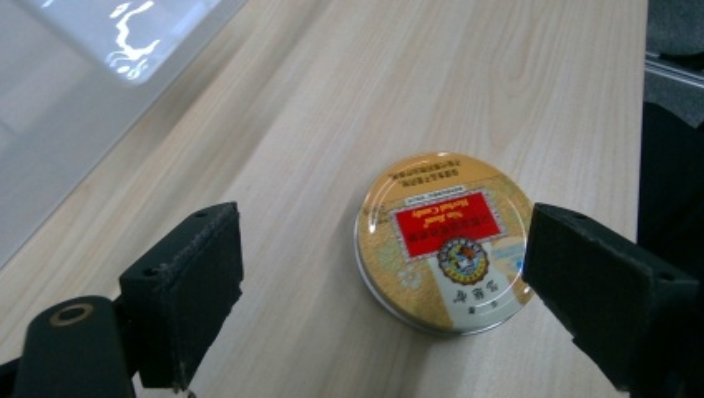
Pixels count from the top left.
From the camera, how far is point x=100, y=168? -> 16.6 centimetres.
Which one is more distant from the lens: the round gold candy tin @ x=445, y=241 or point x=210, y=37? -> Point x=210, y=37.
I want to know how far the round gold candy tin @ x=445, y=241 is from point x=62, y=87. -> 20.6 centimetres.
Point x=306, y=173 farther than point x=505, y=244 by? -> 3.8 centimetres.
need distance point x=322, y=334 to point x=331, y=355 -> 0.8 centimetres.
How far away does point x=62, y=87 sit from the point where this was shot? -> 18.6 centimetres.
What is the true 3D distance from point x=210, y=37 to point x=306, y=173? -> 10.8 centimetres.
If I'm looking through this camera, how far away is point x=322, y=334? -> 13.9 centimetres.
